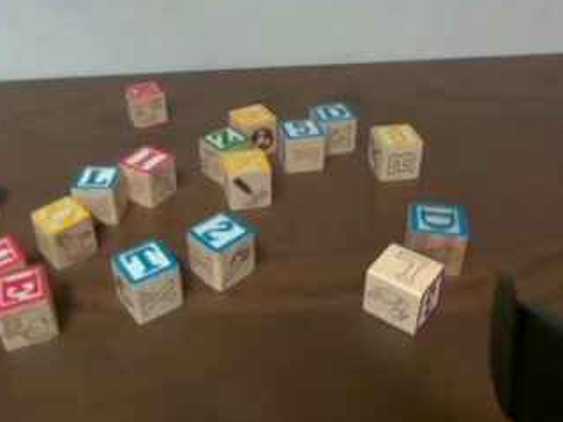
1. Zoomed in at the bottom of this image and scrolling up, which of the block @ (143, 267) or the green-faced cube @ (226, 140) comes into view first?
the block
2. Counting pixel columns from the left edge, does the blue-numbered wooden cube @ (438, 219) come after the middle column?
yes
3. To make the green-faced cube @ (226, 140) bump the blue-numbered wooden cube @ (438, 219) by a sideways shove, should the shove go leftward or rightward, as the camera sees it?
rightward
